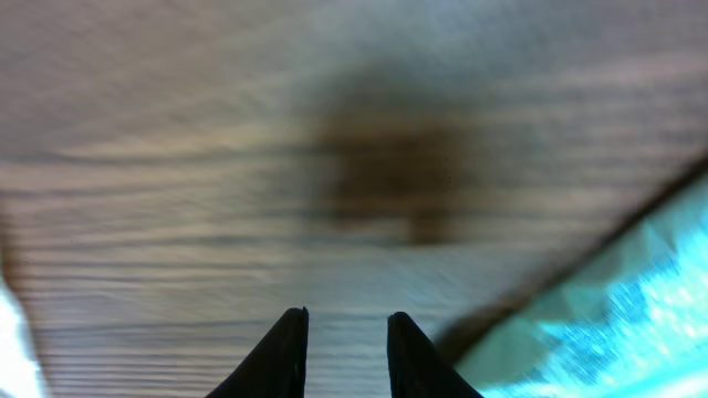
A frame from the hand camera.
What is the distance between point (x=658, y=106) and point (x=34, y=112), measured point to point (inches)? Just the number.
8.1
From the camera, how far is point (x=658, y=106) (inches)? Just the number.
3.9
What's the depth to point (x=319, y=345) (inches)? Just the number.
5.3
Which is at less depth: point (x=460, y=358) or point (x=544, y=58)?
point (x=544, y=58)
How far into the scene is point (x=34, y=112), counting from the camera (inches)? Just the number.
5.1
